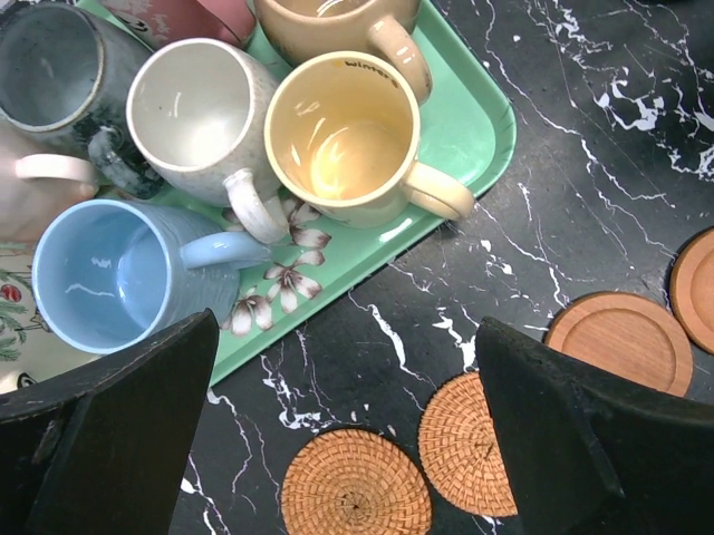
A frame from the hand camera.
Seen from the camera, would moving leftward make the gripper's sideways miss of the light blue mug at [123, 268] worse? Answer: No
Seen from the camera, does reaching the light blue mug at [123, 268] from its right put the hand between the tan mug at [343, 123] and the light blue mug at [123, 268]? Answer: Yes
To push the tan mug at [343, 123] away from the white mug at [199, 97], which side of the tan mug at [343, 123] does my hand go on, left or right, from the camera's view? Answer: Left
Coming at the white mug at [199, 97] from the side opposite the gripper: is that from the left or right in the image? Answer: Left
